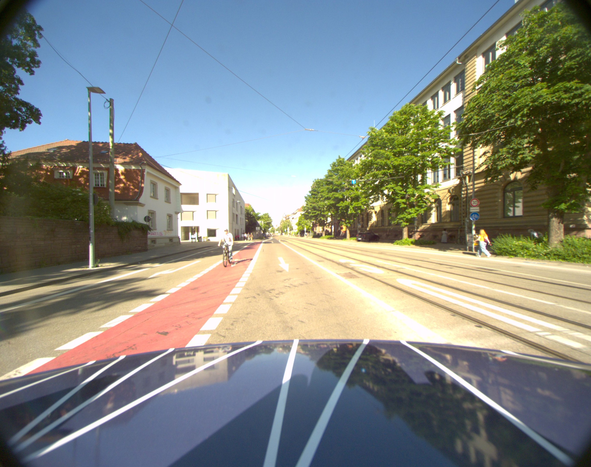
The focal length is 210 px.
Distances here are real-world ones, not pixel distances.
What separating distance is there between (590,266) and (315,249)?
49.8 feet

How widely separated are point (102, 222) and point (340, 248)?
18241 millimetres

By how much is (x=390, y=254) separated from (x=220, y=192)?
35.8 m

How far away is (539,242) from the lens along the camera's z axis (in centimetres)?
1153

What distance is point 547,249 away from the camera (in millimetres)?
10665

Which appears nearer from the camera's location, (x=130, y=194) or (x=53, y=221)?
(x=53, y=221)

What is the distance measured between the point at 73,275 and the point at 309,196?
49.2 metres

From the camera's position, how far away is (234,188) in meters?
50.2

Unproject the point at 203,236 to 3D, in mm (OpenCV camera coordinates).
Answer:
(-17402, 167, 38631)

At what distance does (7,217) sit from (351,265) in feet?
49.9

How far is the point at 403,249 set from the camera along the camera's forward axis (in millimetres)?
19546

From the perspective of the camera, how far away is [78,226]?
11.8 meters

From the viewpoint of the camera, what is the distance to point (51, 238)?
1030 centimetres

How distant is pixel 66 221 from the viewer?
37.1 ft

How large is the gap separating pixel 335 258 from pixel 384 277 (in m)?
5.44

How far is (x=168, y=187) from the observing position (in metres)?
24.7

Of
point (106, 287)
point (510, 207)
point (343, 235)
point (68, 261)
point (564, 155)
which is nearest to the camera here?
point (106, 287)

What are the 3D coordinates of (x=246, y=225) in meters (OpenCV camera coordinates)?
(-17.24, -3.64, 70.70)

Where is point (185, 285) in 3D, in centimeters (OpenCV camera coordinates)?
(-380, 169, 705)

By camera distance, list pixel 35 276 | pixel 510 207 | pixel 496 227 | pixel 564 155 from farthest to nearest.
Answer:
1. pixel 510 207
2. pixel 496 227
3. pixel 564 155
4. pixel 35 276

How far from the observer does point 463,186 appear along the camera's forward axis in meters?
21.4

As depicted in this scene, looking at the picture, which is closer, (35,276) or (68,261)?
(35,276)

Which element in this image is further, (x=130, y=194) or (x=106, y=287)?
(x=130, y=194)
